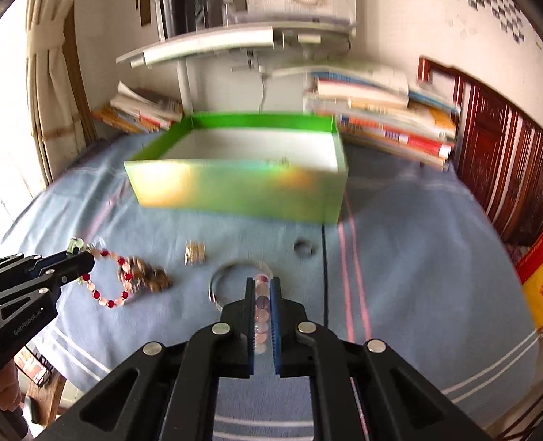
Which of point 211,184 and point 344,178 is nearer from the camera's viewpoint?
point 344,178

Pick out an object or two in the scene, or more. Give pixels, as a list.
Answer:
- pink bead bracelet (262, 311)
- red-and-pink bead bracelet (110, 282)

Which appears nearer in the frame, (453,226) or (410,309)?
(410,309)

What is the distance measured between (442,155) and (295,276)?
39.7 centimetres

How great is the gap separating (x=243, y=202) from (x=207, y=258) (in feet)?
0.243

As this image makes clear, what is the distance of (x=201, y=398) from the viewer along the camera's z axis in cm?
4.1

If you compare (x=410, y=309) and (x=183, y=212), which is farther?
(x=183, y=212)

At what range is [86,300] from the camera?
0.171 metres

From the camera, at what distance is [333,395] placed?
0.140ft

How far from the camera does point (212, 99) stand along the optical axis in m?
0.603

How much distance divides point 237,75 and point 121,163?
0.396 m

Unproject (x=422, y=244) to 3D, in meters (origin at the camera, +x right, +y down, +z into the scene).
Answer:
(0.182, 0.027, 0.225)

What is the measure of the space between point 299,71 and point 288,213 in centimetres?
25.0

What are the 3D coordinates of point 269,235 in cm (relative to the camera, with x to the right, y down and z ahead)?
(-0.2, 1.6, 24.4)

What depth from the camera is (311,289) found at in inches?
7.62

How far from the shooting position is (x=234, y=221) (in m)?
0.262

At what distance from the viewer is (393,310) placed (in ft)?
0.559

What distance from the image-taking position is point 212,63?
51.8cm
